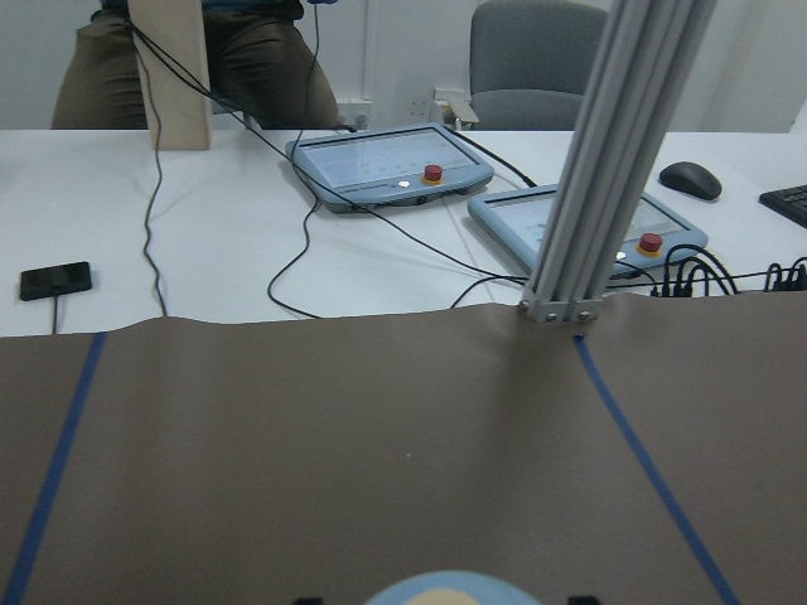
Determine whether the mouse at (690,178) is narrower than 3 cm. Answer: No
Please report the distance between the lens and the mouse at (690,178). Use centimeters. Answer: Around 99.8 cm
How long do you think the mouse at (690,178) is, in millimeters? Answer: Around 101 mm
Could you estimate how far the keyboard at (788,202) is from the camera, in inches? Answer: Around 38.5 in
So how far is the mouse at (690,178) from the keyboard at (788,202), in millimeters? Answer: Around 163 mm
